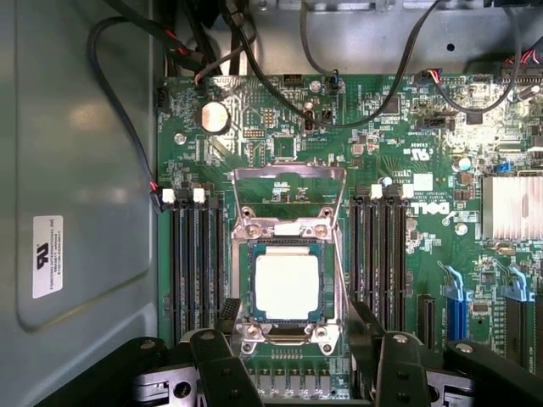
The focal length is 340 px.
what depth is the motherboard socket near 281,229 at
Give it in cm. approximately 22.9 centimetres
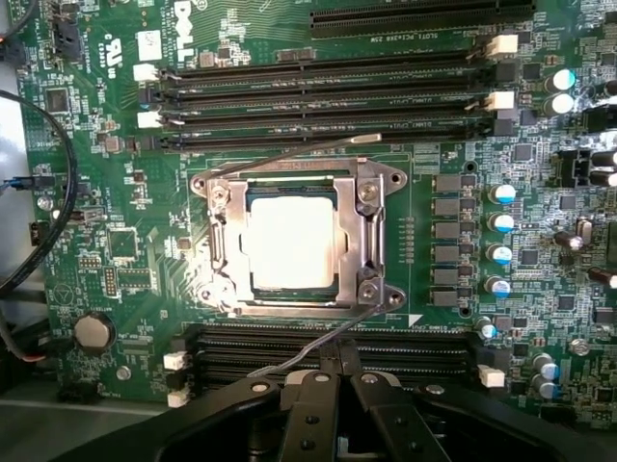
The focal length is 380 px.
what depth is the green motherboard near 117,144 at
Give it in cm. approximately 18.7 centimetres
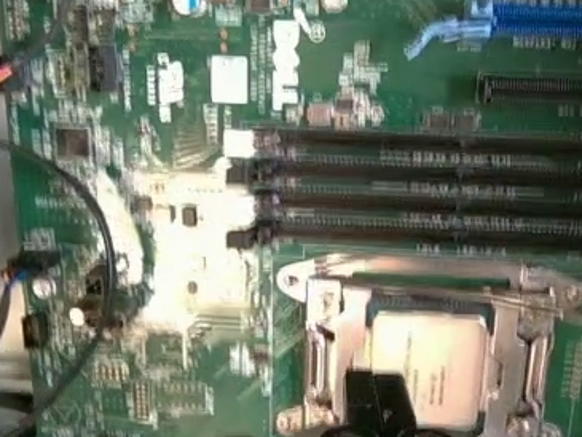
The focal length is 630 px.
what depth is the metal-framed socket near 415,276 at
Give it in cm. approximately 20.9 centimetres
